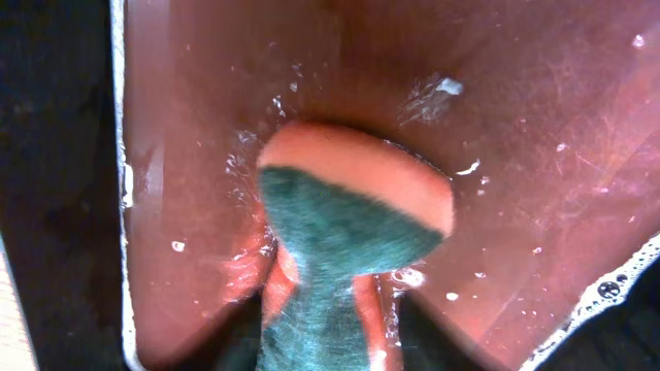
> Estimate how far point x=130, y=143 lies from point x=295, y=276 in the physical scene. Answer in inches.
Around 2.8 in, point to point.
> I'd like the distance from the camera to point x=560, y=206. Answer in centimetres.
Close to 10.1 cm.
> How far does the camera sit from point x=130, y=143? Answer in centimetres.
11.0 cm, roughly.
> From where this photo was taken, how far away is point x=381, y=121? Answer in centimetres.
The depth is 9.6 cm.
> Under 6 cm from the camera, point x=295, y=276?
no
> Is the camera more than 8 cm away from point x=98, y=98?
yes
